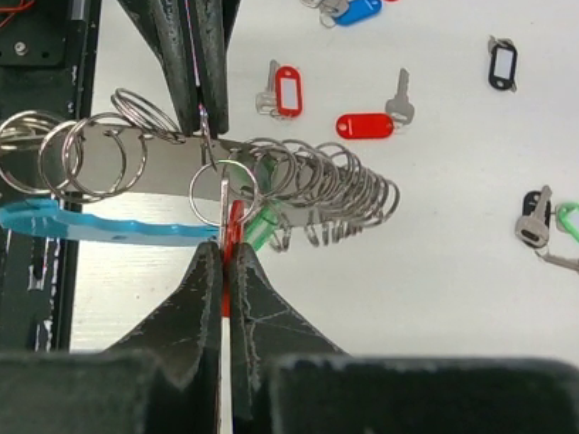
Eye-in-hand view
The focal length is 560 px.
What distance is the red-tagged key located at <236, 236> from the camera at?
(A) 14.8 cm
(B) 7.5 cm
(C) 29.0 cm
(A) 14.8 cm

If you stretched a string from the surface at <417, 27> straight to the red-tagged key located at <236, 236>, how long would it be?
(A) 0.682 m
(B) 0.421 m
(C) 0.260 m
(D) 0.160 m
(B) 0.421 m

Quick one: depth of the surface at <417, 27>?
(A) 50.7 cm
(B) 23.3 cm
(A) 50.7 cm

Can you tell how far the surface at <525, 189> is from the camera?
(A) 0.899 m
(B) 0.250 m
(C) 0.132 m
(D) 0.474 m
(D) 0.474 m

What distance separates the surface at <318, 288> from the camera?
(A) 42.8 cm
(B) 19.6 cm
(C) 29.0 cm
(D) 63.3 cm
(A) 42.8 cm

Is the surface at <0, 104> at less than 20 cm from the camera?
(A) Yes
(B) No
(B) No

